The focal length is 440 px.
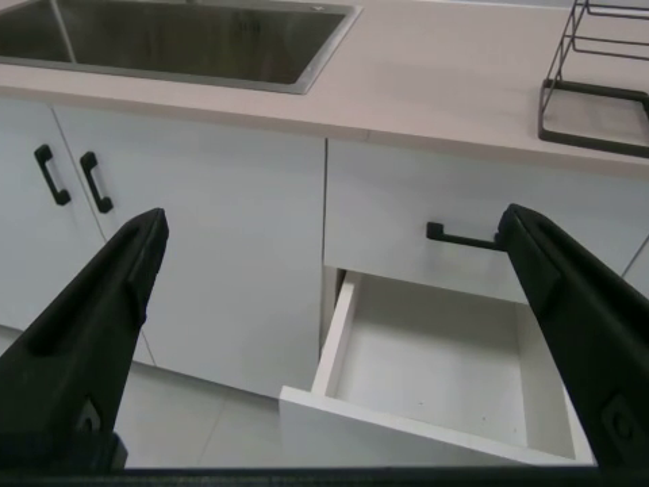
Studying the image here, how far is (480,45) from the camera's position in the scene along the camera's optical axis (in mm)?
715

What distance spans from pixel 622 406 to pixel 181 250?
0.675 metres

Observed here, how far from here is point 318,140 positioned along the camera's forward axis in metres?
0.522

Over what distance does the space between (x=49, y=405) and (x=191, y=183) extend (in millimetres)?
569

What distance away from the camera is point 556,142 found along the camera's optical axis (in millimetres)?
474

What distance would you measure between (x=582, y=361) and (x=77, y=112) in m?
0.642

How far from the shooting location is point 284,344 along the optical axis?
79.0cm

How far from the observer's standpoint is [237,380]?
2.964 feet

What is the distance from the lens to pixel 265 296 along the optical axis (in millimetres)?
720

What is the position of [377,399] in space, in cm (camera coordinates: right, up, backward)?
(8.1, -24.1, -68.3)

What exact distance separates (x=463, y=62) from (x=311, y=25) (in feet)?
1.065

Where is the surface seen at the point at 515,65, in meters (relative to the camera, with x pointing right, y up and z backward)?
(0.272, 0.254, -0.647)

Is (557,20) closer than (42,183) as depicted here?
No

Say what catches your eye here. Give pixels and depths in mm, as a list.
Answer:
- pulled-out white drawer (442, 365): 732 mm

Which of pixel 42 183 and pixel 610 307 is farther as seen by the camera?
pixel 42 183

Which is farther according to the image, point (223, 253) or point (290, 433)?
point (223, 253)

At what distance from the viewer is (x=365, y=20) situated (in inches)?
32.37

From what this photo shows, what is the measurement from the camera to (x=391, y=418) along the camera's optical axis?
0.476 metres
